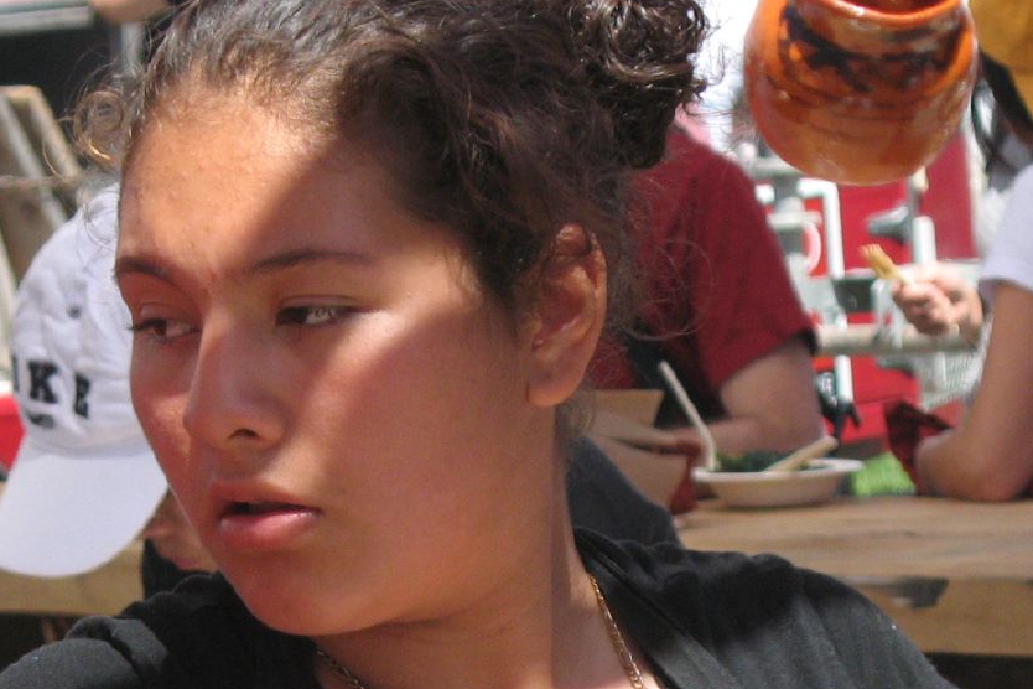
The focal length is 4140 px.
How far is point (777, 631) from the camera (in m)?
1.703
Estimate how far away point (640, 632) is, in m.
1.706
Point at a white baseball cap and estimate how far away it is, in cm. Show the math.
Location: (72, 412)
Endpoints: (67, 574), (82, 208)
Size in pixels = sqrt((82 - 67)**2 + (574 - 208)**2) = 366 px
Physical size ~ 22.2 cm
Distance from the camera = focal length * physical size / size in pixels = 4140 * 22.2 / 366 = 251.1 cm
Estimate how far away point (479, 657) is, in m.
1.656
